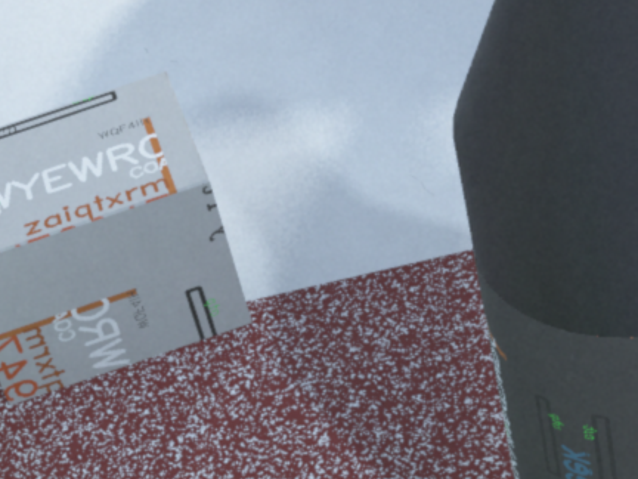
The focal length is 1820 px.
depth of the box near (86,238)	0.615 metres.
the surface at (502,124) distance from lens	0.400 metres.
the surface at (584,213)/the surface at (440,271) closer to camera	The surface at (584,213).
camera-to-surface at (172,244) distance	0.628 metres.
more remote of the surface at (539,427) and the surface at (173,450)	The surface at (173,450).
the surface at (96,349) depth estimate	0.647 metres.
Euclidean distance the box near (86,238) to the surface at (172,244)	0.031 metres.
